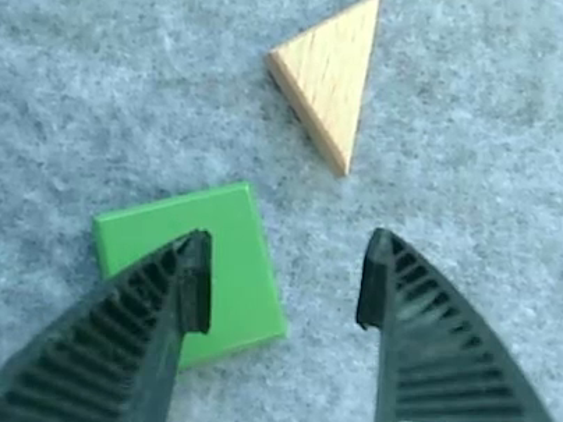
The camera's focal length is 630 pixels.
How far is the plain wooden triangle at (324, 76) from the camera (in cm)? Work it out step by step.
Actual span ≈ 2.3 cm
Edges: (269, 66), (365, 84)
Span in pixels = √((365 - 269)² + (84 - 66)²) = 98 px
Depth = focal length · actual span / span in pixels = 630 · 2.3 / 98 = 14.8 cm
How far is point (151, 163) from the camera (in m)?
0.146
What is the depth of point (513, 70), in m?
0.172
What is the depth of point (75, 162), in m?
0.142
